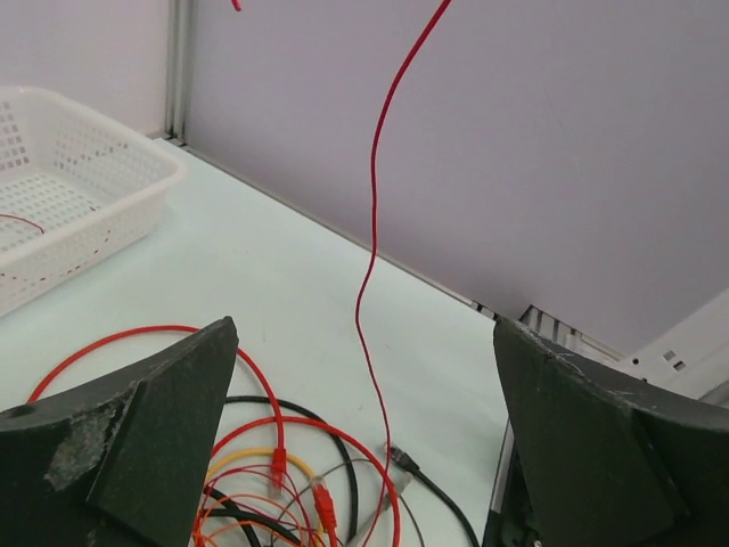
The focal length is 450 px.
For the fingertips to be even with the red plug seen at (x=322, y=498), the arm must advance 0.4 in.
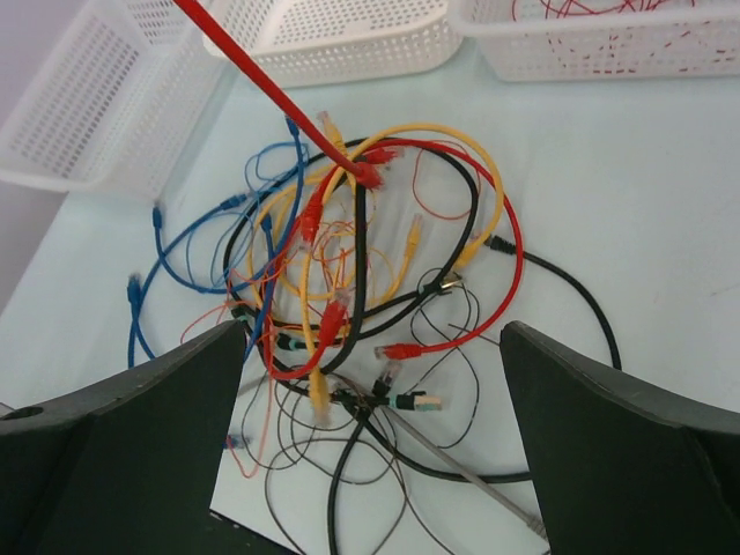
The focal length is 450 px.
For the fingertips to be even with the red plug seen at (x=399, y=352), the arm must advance 5.0 in.
